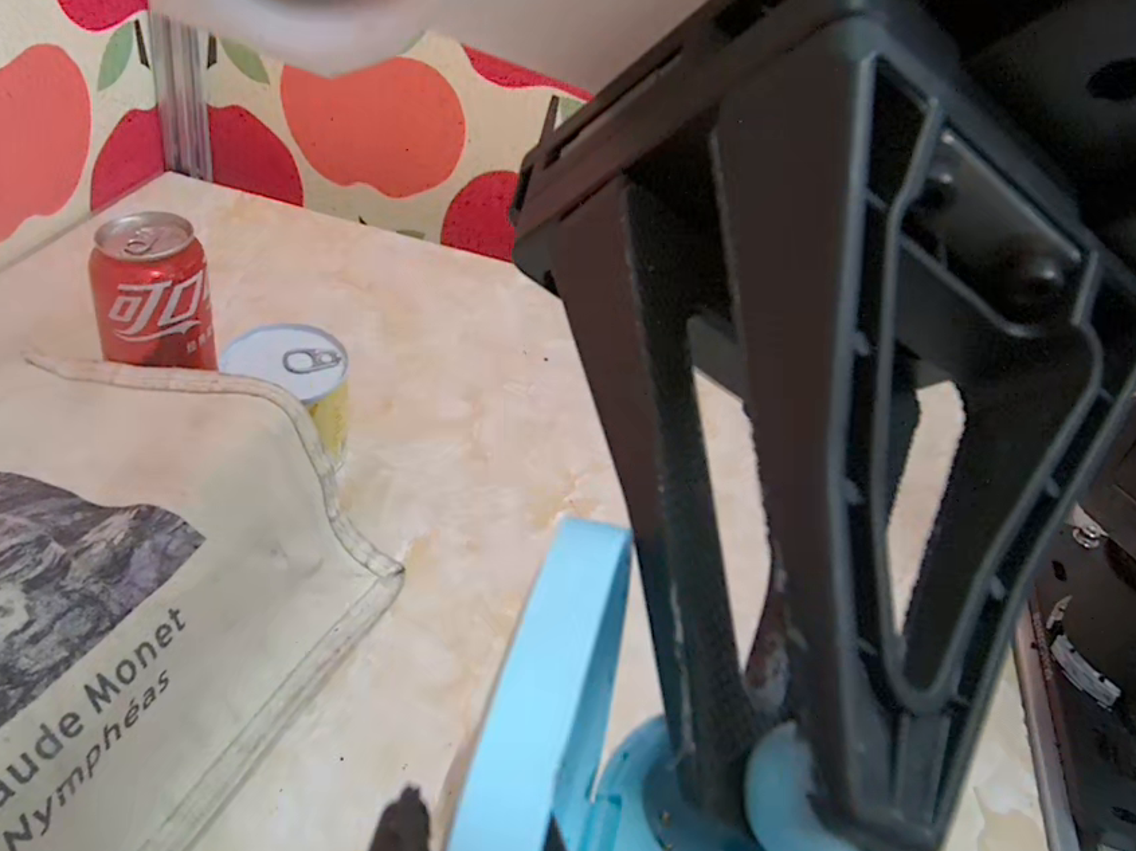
Input: If you measured straight from the cola can at pixel (156, 299) to the held blue earbud at pixel (783, 787) with a ruler, what would you get?
Output: about 467 mm
Input: How far should the jaws open to grab the cola can?
Output: about 63 mm
Input: Which is nearer in depth, the cola can or the held blue earbud?
Output: the held blue earbud
